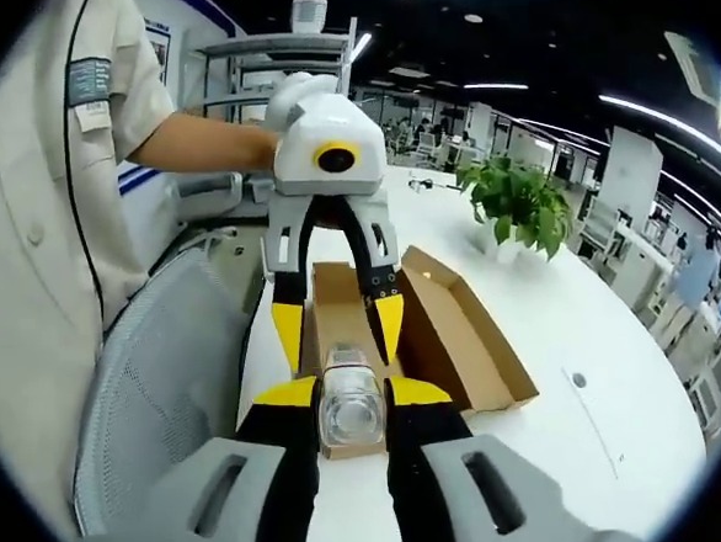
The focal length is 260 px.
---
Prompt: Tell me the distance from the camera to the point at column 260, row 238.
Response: 2.219 m

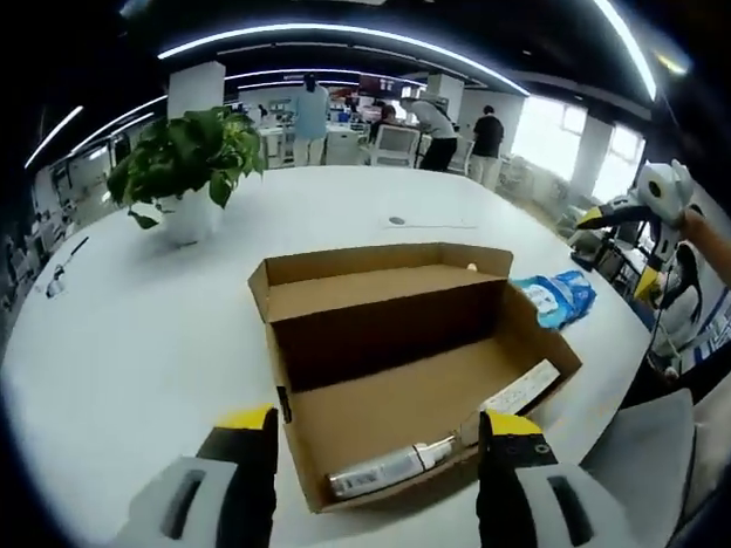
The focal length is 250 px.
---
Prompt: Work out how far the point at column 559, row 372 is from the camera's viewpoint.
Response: 0.204 m

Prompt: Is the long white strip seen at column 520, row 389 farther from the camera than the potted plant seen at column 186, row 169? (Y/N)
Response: N

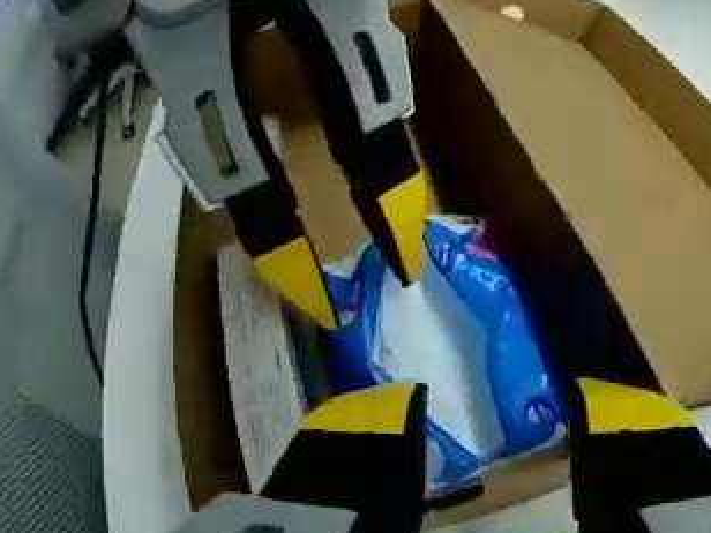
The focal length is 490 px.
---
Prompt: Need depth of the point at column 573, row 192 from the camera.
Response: 0.178 m

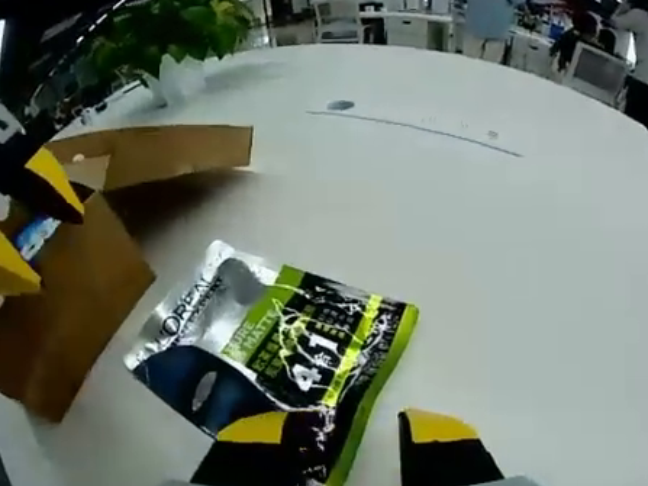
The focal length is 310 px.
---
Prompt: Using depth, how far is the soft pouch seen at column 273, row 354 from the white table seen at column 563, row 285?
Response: 0.205 m

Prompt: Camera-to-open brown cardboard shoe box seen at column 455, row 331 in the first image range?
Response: 0.365 m

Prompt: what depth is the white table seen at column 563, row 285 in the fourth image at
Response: 0.170 m

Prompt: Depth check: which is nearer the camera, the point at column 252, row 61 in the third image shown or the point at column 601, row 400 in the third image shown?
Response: the point at column 601, row 400 in the third image shown

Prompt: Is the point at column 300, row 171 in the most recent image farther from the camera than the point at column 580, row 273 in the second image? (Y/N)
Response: N

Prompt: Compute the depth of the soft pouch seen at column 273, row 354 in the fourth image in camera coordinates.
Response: 0.163 m

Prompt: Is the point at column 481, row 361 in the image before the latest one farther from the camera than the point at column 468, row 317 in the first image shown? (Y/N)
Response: N

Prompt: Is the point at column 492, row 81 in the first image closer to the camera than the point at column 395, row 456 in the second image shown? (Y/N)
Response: N

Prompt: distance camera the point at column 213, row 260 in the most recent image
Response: 0.221 m

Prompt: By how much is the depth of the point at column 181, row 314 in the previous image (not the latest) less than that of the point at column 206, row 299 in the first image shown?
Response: 0.146 m

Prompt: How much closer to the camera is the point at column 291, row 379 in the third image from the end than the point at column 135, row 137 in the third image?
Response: 1.518 m

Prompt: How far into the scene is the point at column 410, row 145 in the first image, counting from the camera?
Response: 5.274 m

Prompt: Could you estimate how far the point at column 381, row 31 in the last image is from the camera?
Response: 2.570 m

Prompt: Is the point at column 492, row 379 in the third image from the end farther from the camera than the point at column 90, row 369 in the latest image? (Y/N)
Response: Y

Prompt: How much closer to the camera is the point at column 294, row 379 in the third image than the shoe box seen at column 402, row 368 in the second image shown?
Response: 0.085 m

